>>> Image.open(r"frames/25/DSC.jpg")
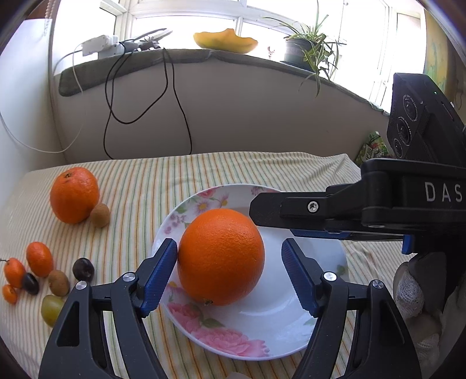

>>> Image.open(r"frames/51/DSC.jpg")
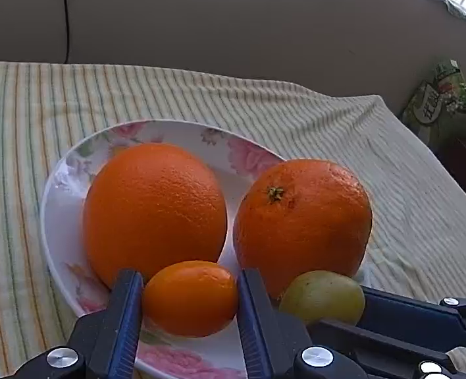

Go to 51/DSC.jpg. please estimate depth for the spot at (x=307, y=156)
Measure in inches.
Roughly 14.0 inches from the viewpoint.
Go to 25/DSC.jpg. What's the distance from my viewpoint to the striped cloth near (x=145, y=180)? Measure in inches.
Somewhere near 9.3 inches.
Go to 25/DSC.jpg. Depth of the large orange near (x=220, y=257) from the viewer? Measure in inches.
It's about 3.9 inches away.
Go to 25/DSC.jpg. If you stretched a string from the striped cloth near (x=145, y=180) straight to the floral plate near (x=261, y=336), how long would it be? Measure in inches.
About 9.2 inches, straight-line.
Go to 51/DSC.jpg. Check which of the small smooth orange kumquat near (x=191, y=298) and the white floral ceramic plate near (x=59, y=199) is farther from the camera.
The white floral ceramic plate is more distant.
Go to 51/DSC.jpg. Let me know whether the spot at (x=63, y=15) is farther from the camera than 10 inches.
yep
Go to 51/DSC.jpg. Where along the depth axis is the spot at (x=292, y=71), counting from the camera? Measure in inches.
Maybe 26.7 inches.
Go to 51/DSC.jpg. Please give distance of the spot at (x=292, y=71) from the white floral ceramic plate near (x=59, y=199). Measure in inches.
Around 22.6 inches, point to point.
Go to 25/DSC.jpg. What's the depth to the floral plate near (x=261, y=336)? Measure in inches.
Its depth is about 3.8 inches.
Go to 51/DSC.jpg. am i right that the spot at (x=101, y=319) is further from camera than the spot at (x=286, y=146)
nope
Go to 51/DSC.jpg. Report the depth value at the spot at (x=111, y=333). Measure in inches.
Looks like 3.4 inches.
